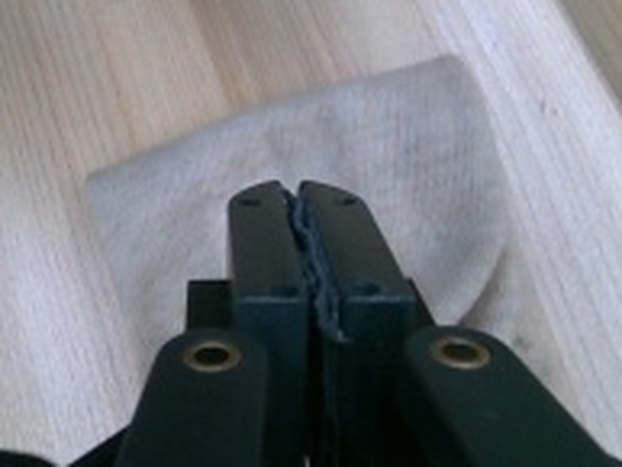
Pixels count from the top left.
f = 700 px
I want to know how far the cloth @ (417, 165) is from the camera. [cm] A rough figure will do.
16 cm
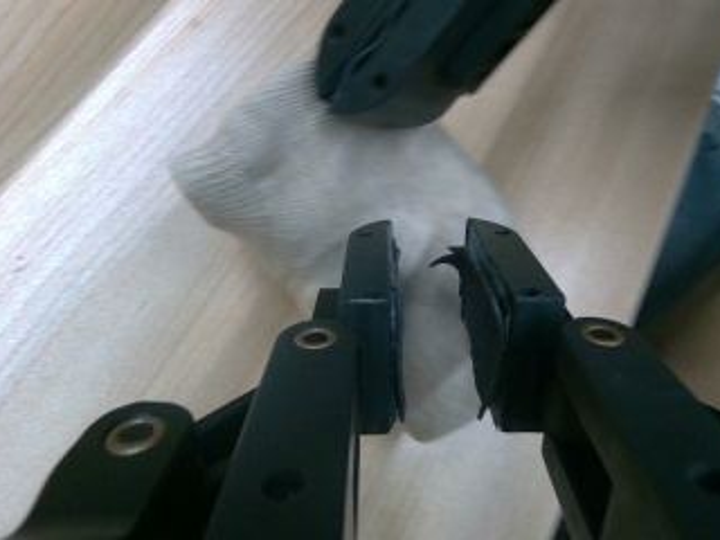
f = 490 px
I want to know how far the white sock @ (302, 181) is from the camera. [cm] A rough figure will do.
10 cm
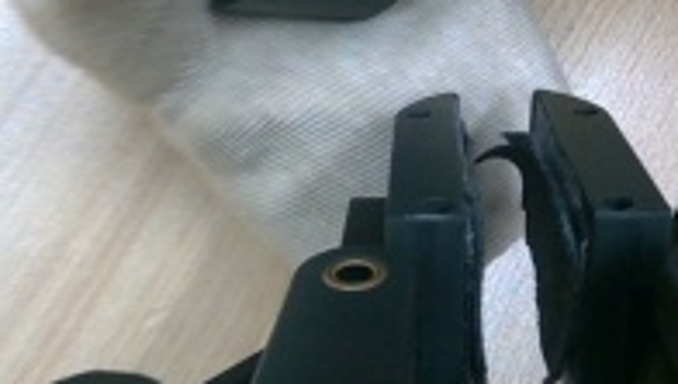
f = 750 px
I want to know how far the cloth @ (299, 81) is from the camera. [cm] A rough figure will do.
11 cm
